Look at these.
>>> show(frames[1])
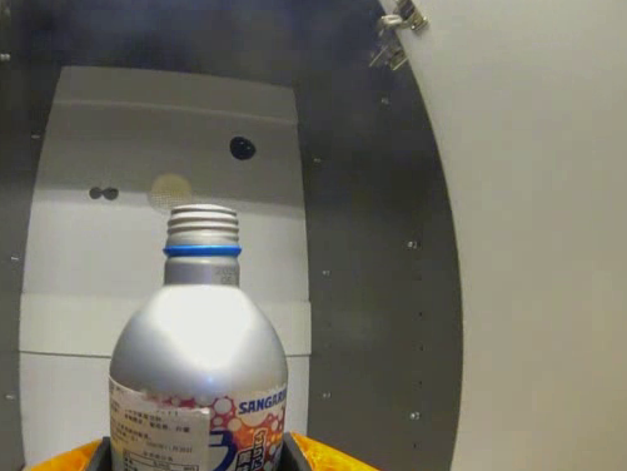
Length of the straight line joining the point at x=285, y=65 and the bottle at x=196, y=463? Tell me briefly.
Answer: 53.7cm or so.
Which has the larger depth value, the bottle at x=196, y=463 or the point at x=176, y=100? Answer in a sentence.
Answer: The point at x=176, y=100 is further away.
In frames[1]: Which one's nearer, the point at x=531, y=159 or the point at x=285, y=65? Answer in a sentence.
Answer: The point at x=531, y=159 sits closer.
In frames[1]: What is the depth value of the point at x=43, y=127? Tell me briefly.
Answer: Maybe 38.3cm.
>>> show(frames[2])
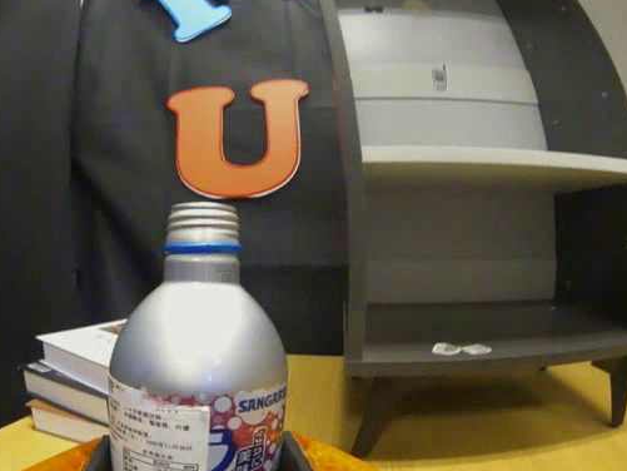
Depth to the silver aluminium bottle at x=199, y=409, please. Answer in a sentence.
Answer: The camera is 8.9cm from the silver aluminium bottle at x=199, y=409.
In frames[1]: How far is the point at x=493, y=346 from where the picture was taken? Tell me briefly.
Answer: About 23.0cm.
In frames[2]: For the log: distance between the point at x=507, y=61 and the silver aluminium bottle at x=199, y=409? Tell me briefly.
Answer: Just about 74.4cm.
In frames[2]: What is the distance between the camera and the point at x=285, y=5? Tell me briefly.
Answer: Around 84.9cm.
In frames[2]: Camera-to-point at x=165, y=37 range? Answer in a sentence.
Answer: I'd say 85.5cm.
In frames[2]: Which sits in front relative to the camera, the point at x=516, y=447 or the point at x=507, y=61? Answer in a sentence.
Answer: The point at x=516, y=447 is closer.
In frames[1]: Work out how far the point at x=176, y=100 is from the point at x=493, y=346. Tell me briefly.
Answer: approx 49.0cm
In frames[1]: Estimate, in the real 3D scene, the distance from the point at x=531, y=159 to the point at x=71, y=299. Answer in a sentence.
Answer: That's roughly 42.9cm.
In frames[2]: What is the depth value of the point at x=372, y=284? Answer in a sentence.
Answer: I'd estimate 59.0cm.
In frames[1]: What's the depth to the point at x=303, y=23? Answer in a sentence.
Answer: I'd estimate 40.5cm.
